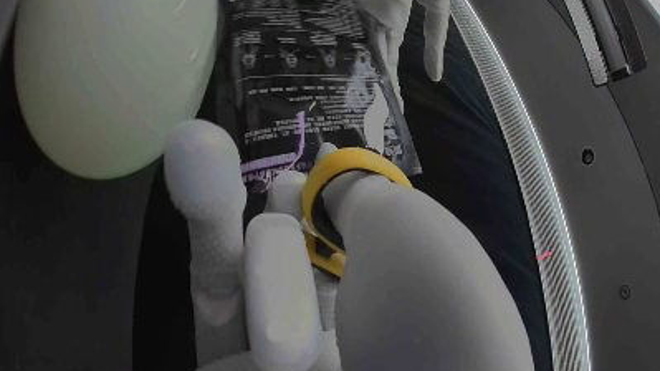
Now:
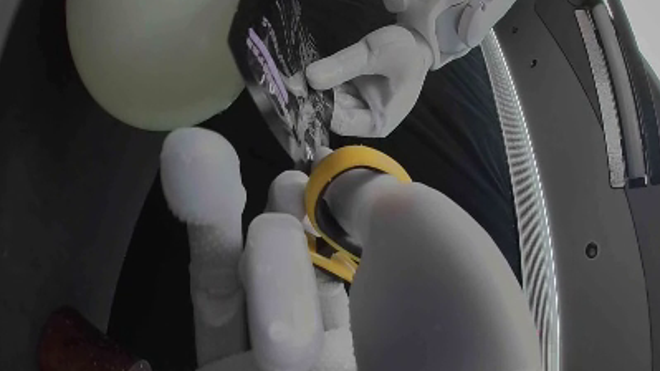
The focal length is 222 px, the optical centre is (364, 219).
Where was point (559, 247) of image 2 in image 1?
[556, 162]
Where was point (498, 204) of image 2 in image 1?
[487, 139]
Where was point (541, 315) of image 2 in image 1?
[550, 234]
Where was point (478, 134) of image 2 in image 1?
[453, 77]
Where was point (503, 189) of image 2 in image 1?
[489, 123]
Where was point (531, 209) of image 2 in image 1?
[521, 133]
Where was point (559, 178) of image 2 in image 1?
[542, 94]
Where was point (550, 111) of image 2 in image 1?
[519, 32]
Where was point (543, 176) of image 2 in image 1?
[526, 98]
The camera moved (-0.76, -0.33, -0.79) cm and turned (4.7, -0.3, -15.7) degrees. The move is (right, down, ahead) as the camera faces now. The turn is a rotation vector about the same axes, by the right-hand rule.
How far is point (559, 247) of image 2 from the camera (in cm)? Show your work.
Match in image 1: (556, 162)
Lens distortion: too large to triangulate
Depth by eye ≈ 102.2 cm
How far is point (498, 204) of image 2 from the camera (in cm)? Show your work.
Match in image 1: (487, 139)
Lens distortion: too large to triangulate
Depth by eye ≈ 128.5 cm
